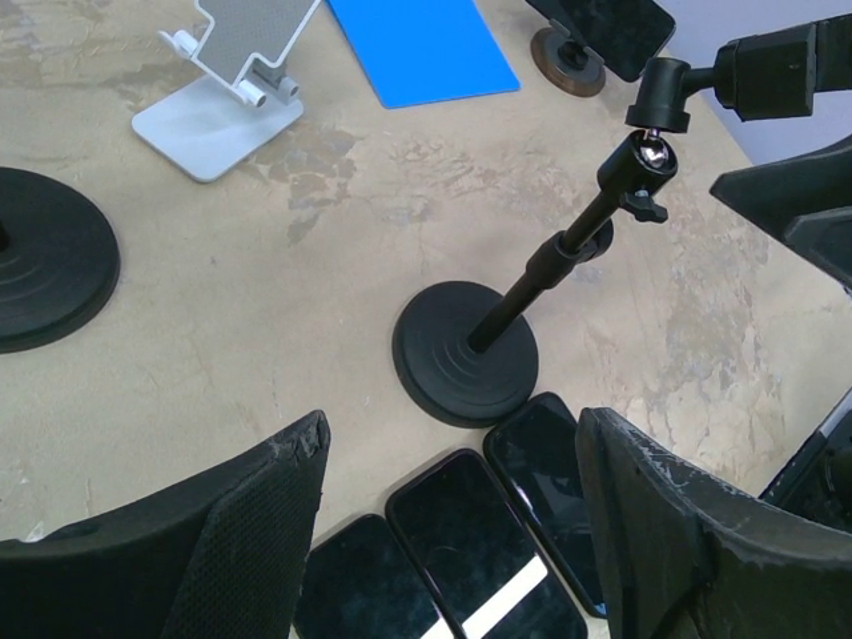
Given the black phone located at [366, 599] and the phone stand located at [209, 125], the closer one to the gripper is the black phone.
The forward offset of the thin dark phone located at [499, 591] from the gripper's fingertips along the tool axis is 4cm.
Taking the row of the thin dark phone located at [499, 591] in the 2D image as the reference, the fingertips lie above it.
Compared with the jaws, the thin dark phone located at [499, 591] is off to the right.
